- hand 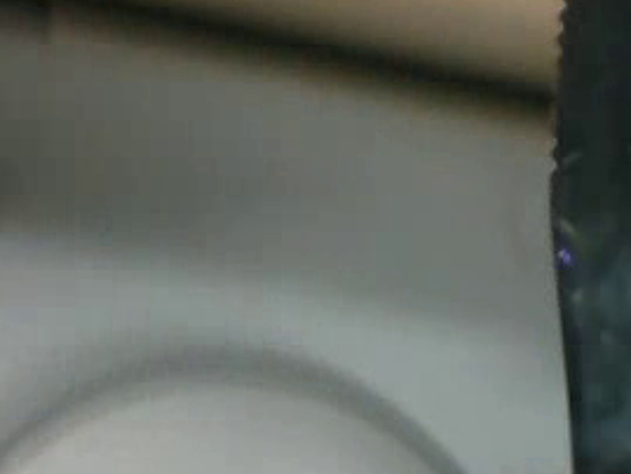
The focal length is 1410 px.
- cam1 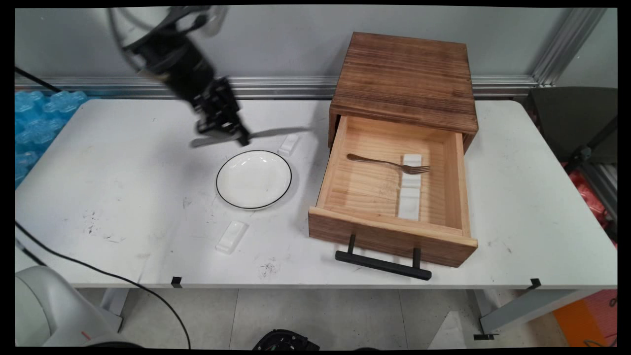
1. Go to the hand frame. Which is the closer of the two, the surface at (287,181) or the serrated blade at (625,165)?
Closer: the serrated blade at (625,165)
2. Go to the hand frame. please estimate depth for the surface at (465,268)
Somewhere near 44.4 centimetres.
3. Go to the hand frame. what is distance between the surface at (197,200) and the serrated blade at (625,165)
Around 29.0 centimetres, point to point.
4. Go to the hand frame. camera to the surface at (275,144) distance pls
Around 45.4 centimetres.
